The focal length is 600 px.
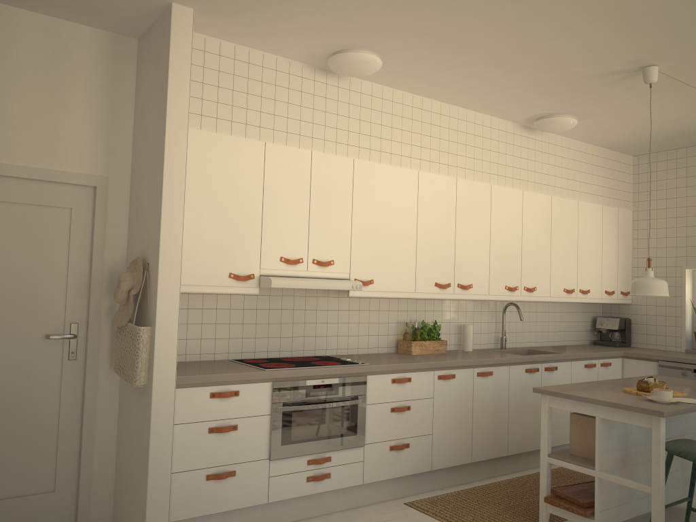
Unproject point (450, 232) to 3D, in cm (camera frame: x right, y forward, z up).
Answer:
(80, 471, 19)

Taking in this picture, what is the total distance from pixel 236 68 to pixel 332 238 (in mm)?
1239

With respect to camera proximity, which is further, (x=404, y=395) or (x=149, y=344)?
(x=404, y=395)

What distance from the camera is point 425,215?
15.0ft

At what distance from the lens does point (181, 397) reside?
321 centimetres

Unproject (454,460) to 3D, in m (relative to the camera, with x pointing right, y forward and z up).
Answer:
(0.77, 4.36, -1.47)

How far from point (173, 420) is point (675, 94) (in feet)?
13.2

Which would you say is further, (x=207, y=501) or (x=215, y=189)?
(x=215, y=189)

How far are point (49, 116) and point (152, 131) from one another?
61 centimetres

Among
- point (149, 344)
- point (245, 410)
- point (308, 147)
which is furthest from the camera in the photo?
point (308, 147)

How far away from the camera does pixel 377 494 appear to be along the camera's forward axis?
4.02 meters

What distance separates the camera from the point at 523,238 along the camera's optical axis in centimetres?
521

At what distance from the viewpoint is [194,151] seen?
352 centimetres

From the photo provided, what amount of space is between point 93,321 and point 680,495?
379 cm

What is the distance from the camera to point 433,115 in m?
4.64

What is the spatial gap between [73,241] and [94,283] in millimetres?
267

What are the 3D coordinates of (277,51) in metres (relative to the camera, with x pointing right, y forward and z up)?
(-0.44, 3.80, 1.29)

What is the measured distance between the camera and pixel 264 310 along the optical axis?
4.12m

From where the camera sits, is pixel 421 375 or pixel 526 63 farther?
pixel 421 375

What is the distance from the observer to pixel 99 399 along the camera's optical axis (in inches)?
138

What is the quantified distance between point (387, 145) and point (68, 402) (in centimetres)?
266

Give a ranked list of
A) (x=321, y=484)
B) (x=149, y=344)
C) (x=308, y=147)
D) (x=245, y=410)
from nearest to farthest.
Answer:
(x=149, y=344)
(x=245, y=410)
(x=321, y=484)
(x=308, y=147)

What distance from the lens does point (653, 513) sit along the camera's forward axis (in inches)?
120
